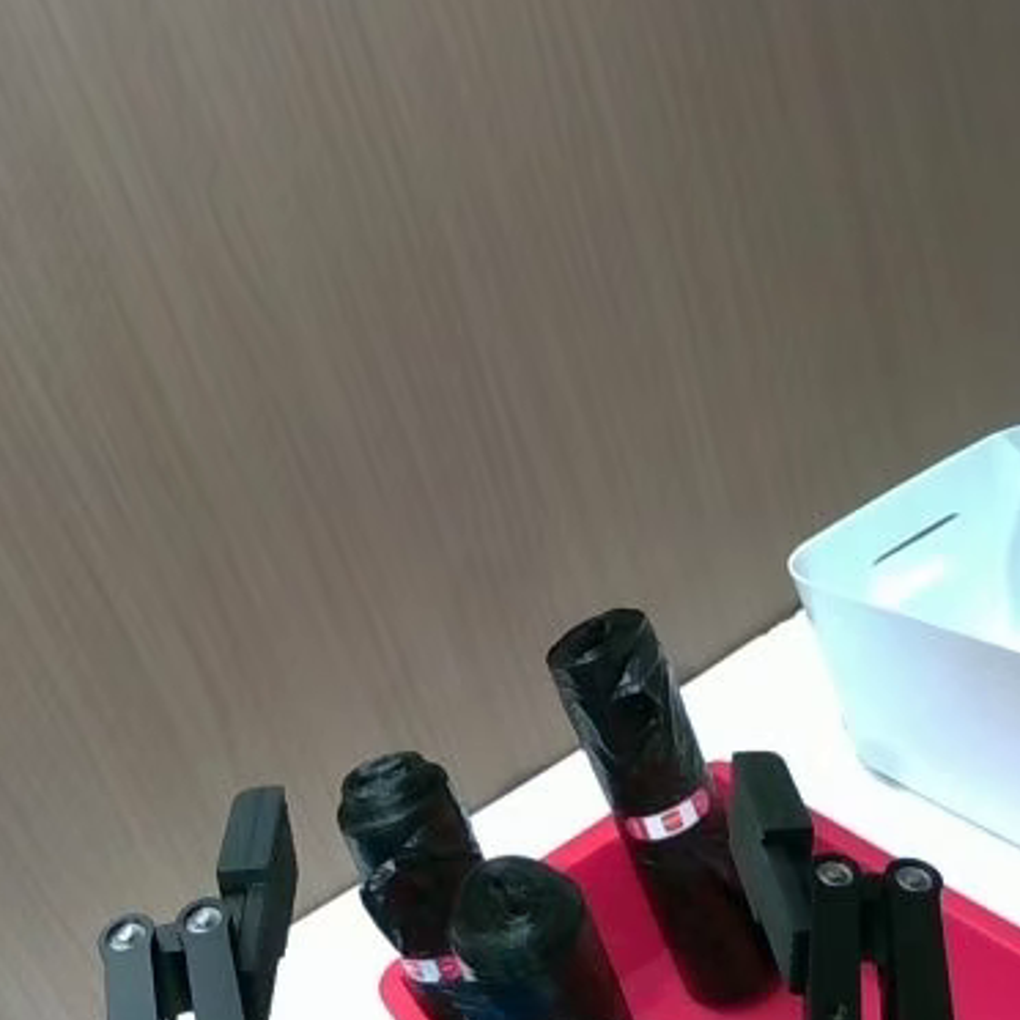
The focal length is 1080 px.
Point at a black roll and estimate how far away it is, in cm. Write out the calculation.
Pixel: (610, 670)
Edge pixels: (589, 618), (742, 1000)
Size in the image = √((742 − 589)² + (1000 − 618)²) = 412 px
Actual size ≈ 16.3 cm
Distance from the camera = focal length × actual size / size in the image = 1080 × 16.3 / 412 = 42.7 cm
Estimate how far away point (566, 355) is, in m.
0.61
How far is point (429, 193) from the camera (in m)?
0.56
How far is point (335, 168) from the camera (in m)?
0.54
